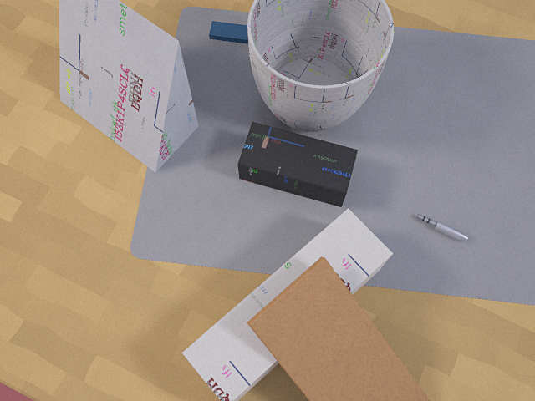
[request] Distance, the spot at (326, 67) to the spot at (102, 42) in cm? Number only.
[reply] 16.8
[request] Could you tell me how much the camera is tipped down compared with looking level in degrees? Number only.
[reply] 69
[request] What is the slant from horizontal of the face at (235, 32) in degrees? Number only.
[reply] 0
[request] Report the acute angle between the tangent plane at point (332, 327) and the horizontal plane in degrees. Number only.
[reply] 28
